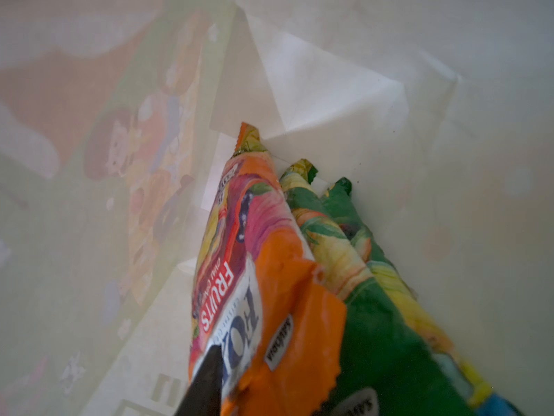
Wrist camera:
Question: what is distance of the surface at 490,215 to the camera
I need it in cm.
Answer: 12.5cm

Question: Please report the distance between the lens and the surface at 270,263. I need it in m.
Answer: 0.075m

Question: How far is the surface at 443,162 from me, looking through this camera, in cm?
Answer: 14.1cm

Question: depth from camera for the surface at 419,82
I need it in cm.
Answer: 15.4cm

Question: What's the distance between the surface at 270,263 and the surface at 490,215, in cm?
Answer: 11.5cm

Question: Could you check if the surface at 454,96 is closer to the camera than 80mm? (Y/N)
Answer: N

